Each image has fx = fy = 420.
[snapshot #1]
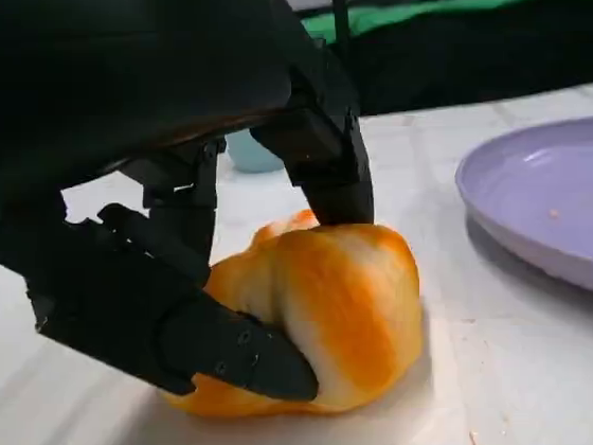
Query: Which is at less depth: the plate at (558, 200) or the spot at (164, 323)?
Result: the spot at (164, 323)
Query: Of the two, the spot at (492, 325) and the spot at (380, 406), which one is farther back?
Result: the spot at (492, 325)
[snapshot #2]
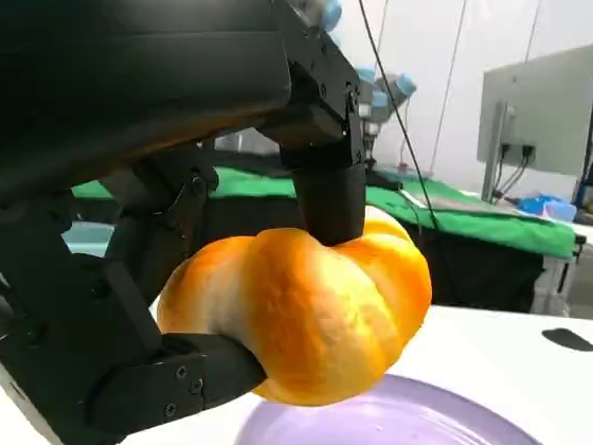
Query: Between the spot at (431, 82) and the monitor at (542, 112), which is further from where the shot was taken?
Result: the spot at (431, 82)
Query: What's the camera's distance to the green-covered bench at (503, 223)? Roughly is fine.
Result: 83 cm
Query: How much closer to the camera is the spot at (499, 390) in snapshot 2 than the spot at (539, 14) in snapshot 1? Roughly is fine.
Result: 28 cm
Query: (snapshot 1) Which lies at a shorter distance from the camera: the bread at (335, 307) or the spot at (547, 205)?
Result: the bread at (335, 307)
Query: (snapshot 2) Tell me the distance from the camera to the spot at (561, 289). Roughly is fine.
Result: 84 cm
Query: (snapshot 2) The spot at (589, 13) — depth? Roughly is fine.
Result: 187 cm
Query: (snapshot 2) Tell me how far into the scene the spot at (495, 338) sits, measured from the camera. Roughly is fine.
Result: 49 cm
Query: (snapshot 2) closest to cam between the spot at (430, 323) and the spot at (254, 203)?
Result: the spot at (430, 323)
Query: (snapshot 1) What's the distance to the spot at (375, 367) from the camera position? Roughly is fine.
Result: 12 cm
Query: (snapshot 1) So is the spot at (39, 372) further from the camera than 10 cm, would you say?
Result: yep
